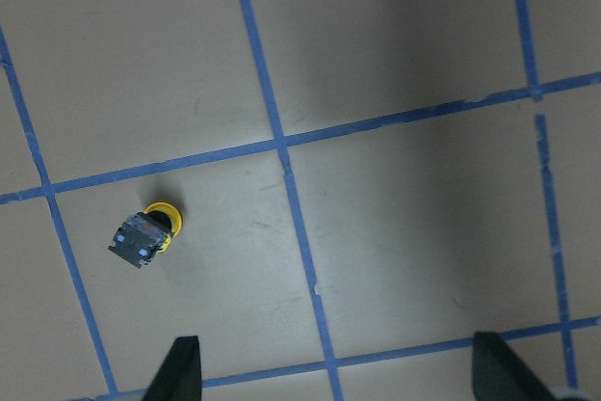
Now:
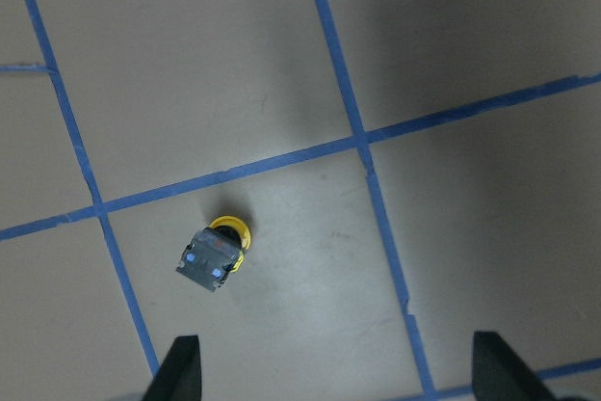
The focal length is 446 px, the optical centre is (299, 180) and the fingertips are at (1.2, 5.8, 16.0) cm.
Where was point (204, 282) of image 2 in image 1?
[132, 260]
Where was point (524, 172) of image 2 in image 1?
[416, 178]
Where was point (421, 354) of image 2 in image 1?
[324, 328]
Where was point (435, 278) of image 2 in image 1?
[339, 264]
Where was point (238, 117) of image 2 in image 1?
[174, 116]
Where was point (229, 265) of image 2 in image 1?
[155, 246]
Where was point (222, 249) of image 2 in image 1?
[150, 232]
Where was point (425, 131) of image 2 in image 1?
[335, 139]
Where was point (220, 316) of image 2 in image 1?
[152, 289]
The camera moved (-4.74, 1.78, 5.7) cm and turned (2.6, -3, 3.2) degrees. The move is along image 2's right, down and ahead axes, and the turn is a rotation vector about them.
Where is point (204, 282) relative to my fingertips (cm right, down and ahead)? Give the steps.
Same point in image 1: (132, 260)
Lens distortion: small
Corrected for the turn = (132, 260) rotated by (-2.6, 3, -3.2) degrees = (162, 288)
Disparity in x = 162 - 204 = -42 px
Pixels from centre = 162 - 299 = -137 px
Depth = (focal length · move right - pixels from centre · move ahead) / disparity = (446 · (-4.74) - (-137) · 5.7) / (-42) = (-2114.04 - (-780.9)) / (-42) = -1333.14 / (-42) = 31.7 cm
Right of the camera = (x - centre x) · depth / focal length = (204 - 299) · 31.7 / 446 = -6.8 cm
Down from the camera = (y - centre y) · depth / focal length = (282 - 180) · 31.7 / 446 = 7.2 cm
Offset = (right, down, depth) - fingertips = (-6.8, 7.2, 31.7) - (1.2, 5.8, 16.0) = (-8.0, 1.4, 15.7) cm
Would closing now pinch that exact spot? no
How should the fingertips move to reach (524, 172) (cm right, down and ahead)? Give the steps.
Same point in image 1: (416, 178)
Lens distortion: small
Corrected for the turn = (416, 178) rotated by (-2.6, 3, -3.2) degrees = (442, 191)
Disparity in x = 442 - 524 = -82 px
Pixels from centre = 442 - 299 = 143 px
Depth = (focal length · move right - pixels from centre · move ahead) / disparity = (446 · (-4.74) - 143 · 5.7) / (-82) = (-2114.04 - 815.1) / (-82) = -2929.14 / (-82) = 35.7 cm
Right of the camera = (x - centre x) · depth / focal length = (524 - 299) · 35.7 / 446 = 18.0 cm
Down from the camera = (y - centre y) · depth / focal length = (172 - 180) · 35.7 / 446 = -0.6 cm
Offset = (right, down, depth) - fingertips = (18.0, -0.6, 35.7) - (1.2, 5.8, 16.0) = (16.8, -6.4, 19.7) cm
Would closing now pinch that exact spot? no
